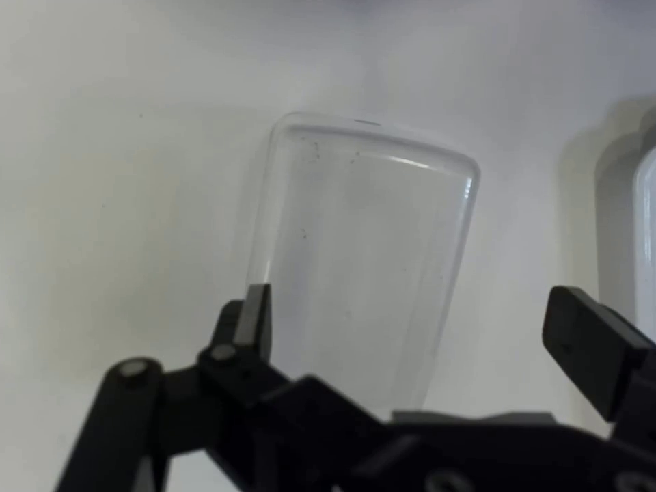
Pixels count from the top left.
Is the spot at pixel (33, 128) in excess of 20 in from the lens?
No.

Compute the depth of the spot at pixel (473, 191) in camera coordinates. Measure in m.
Approx. 0.250 m.

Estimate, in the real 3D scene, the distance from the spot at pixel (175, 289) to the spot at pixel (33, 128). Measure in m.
Approx. 0.104 m.

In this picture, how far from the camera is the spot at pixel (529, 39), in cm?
Approx. 23.6 cm.

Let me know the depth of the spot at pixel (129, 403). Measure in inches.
Approx. 3.8 in.

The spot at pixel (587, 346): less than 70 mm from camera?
No.

